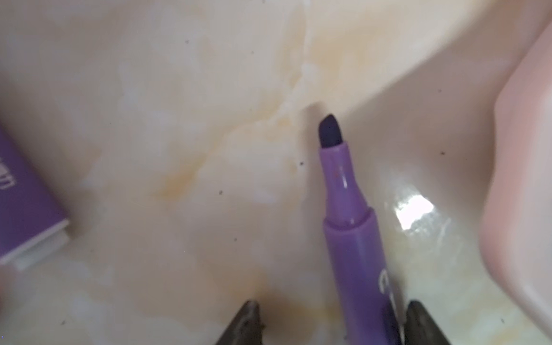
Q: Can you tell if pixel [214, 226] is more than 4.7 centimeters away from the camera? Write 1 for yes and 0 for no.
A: 1
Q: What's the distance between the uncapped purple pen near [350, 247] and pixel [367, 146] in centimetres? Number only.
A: 2.7
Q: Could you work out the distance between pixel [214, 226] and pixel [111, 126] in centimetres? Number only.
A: 3.8
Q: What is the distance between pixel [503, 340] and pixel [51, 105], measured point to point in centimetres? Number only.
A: 15.0
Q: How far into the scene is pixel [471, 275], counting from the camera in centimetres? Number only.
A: 9.4
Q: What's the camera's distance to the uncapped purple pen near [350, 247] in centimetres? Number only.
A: 8.0
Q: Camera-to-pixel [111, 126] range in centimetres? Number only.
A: 9.5
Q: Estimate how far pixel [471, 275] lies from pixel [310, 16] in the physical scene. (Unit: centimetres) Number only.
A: 8.7
